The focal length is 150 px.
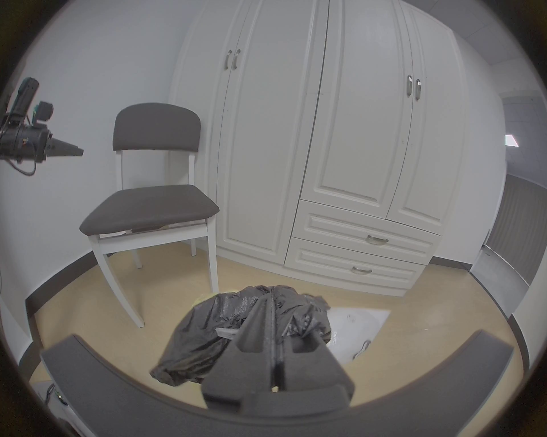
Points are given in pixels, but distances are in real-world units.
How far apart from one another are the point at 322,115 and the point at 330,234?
503mm

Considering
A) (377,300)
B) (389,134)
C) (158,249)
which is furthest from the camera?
(158,249)

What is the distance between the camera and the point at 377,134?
17.89 inches

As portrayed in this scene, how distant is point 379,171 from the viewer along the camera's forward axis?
1.657ft

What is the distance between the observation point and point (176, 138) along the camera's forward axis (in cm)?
51.9

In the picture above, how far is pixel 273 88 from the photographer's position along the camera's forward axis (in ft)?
1.573

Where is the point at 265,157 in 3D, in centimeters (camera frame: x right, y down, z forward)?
(-3.5, -25.8, 59.2)

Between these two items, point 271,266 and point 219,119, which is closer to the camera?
point 219,119

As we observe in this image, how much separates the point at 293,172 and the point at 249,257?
51.2cm

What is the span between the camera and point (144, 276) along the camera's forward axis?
57.2 centimetres

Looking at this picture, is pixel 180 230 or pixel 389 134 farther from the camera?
pixel 389 134

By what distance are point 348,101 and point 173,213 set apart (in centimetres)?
70.6

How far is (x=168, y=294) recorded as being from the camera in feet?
1.765

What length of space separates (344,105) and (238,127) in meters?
0.448

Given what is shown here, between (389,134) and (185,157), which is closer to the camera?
(389,134)

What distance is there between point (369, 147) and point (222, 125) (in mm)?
628

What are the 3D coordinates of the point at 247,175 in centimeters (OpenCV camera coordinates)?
(-11.8, -19.5, 63.8)

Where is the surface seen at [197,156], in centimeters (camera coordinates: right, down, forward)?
(-37.7, -31.0, 65.1)

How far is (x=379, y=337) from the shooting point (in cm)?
45.9

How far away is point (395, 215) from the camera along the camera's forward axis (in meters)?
0.541

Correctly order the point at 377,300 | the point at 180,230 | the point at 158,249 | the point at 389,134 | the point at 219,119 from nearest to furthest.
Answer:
the point at 180,230 → the point at 389,134 → the point at 219,119 → the point at 377,300 → the point at 158,249

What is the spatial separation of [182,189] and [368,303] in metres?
1.062

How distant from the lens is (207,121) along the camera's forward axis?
58.3cm
